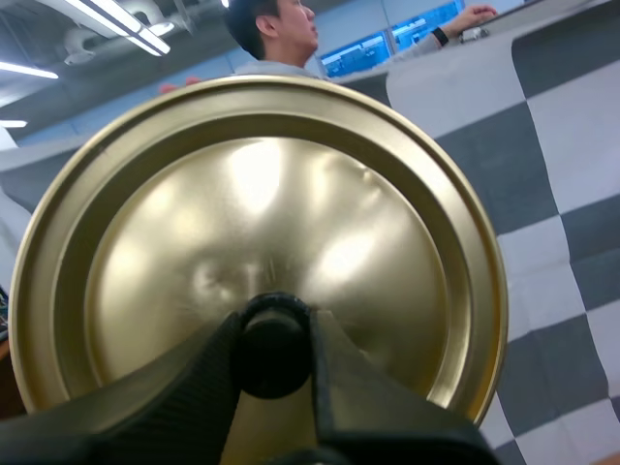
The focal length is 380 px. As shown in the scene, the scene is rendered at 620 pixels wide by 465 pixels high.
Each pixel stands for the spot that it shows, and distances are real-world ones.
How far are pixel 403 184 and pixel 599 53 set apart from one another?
1.518 ft

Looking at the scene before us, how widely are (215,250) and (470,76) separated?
0.432 m

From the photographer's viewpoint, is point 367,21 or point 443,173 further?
point 367,21

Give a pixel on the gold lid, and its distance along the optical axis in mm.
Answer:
(262,233), 152 mm

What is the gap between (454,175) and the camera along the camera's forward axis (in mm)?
151

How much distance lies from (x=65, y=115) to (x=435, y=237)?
209.96 inches

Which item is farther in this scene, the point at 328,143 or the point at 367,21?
the point at 367,21

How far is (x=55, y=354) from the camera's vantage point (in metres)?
0.139

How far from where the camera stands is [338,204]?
156 millimetres

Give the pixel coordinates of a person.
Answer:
(275, 35)

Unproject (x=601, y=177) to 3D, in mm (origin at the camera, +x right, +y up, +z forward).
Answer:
(364, 69, 478)

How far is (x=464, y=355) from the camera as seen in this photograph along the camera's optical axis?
0.494 feet

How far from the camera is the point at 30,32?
13.484 feet

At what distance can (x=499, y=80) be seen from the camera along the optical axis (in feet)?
1.505

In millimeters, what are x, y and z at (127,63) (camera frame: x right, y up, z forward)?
(-2170, 1928, 4270)

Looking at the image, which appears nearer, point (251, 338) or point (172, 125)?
point (251, 338)

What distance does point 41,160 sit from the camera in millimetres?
448

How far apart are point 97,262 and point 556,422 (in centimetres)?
67.9

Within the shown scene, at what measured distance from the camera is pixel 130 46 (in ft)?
13.877
